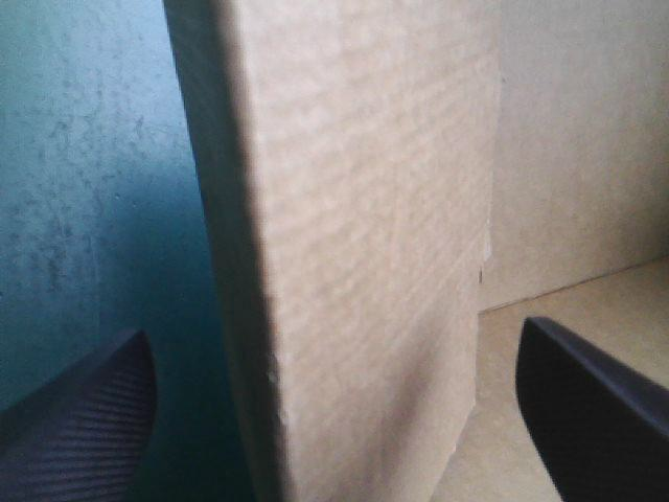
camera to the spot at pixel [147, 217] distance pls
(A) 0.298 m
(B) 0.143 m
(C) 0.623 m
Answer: A
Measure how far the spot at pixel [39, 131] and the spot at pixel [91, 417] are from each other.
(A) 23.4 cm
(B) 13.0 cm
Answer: A
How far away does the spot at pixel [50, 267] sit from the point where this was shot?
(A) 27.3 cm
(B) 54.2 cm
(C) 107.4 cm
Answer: A
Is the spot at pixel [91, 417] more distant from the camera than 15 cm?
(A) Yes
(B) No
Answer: B
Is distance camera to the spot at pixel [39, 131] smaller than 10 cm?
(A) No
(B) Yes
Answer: A
